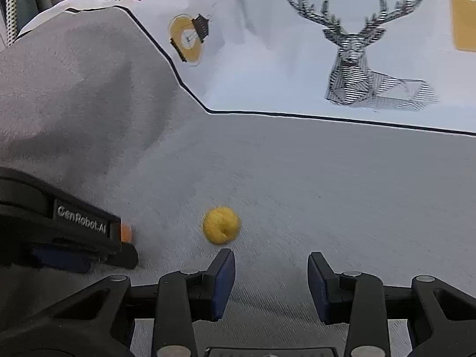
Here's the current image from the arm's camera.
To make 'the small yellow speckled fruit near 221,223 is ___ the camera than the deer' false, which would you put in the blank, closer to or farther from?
Farther from.
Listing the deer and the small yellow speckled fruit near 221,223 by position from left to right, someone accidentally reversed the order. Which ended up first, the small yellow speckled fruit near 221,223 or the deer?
The deer.
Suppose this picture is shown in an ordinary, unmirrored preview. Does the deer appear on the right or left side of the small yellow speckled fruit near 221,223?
Right.
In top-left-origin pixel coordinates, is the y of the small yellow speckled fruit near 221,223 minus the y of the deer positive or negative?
Positive.
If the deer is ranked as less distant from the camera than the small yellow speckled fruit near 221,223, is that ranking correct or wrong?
Wrong.
